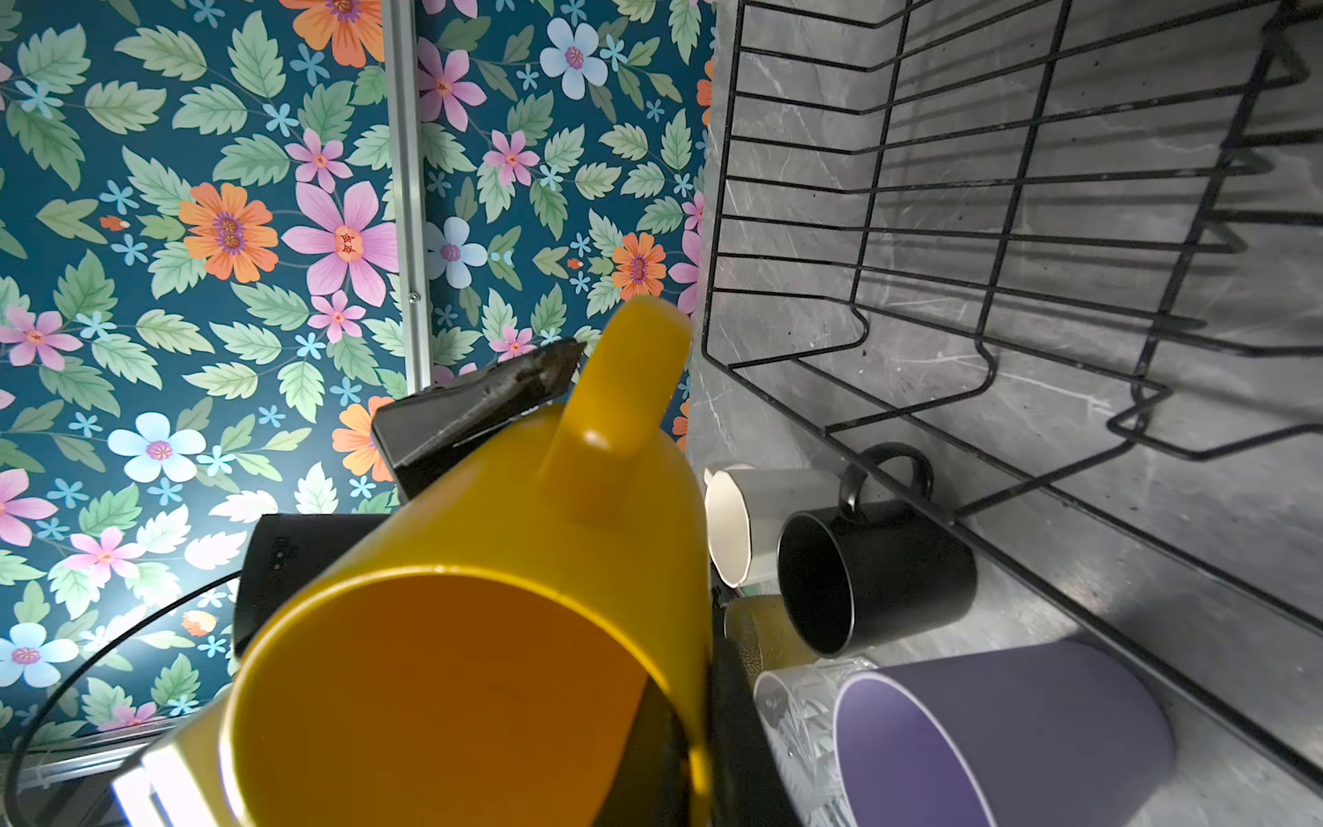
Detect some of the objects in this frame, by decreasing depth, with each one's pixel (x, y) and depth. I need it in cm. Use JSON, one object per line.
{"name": "white mug", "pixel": [747, 508], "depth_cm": 33.4}
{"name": "black mug", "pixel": [854, 576], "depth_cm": 25.7}
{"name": "purple cup", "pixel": [1058, 734], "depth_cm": 17.9}

